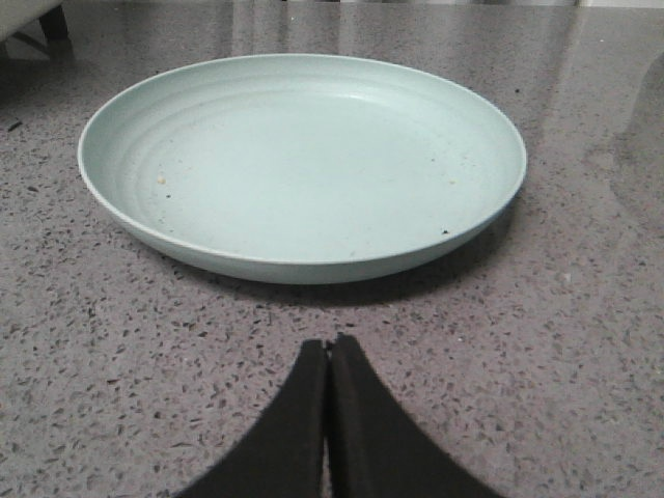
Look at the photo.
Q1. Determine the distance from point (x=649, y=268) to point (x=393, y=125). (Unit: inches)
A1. 5.9 inches

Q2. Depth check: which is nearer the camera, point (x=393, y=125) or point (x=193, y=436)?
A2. point (x=193, y=436)

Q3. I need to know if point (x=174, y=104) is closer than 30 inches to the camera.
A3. yes

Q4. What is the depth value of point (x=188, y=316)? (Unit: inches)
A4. 7.1 inches

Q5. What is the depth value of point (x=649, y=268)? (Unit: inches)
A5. 8.4 inches

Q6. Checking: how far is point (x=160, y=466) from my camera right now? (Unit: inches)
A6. 5.4 inches

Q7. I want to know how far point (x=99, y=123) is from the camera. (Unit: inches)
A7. 9.3 inches

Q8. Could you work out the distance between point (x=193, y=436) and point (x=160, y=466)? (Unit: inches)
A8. 0.4 inches

